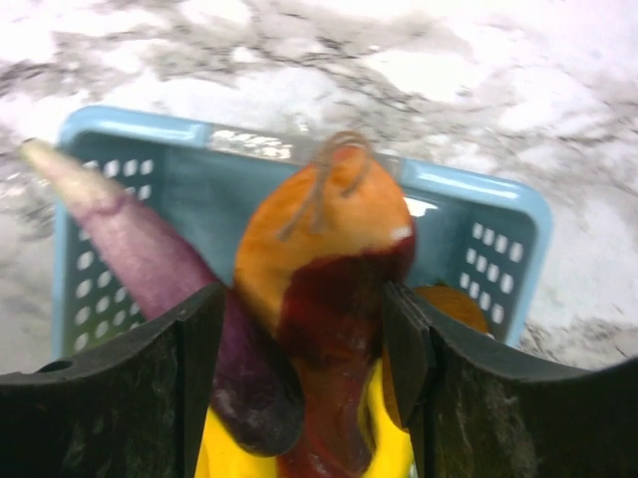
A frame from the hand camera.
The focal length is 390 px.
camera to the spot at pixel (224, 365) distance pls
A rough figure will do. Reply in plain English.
The distance from the camera to the spot at pixel (224, 365) is 17 centimeters.
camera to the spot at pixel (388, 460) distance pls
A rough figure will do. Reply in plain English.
The distance from the camera to the spot at pixel (388, 460) is 23 centimeters.
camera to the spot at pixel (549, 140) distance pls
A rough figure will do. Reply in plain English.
The distance from the camera to the spot at pixel (549, 140) is 23 centimeters.
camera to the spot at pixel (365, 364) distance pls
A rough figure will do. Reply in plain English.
The distance from the camera to the spot at pixel (365, 364) is 19 centimeters.
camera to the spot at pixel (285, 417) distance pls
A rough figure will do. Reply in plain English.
The distance from the camera to the spot at pixel (285, 417) is 18 centimeters.
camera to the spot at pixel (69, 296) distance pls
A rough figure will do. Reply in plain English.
The distance from the camera to the spot at pixel (69, 296) is 18 centimeters.
